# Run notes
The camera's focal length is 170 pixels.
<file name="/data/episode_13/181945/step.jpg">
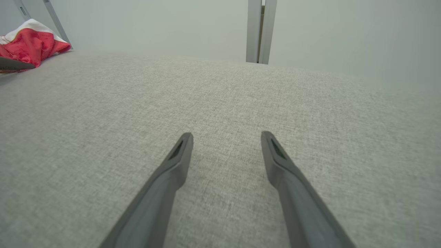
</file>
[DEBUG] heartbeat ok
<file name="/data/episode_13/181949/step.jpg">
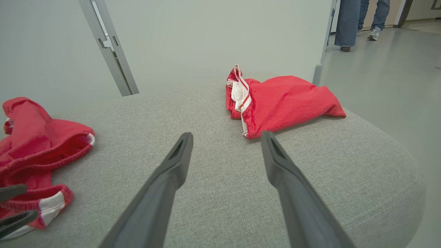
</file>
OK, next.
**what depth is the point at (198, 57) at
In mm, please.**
770

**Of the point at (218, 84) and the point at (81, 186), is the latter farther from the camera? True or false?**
false

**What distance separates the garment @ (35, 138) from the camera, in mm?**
238

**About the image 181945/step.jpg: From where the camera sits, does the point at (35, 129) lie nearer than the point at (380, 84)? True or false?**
true

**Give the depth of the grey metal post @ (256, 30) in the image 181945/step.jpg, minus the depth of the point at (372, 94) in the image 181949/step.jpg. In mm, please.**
-895

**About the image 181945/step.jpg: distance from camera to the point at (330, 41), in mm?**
453

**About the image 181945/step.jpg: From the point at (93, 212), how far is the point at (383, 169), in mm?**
170

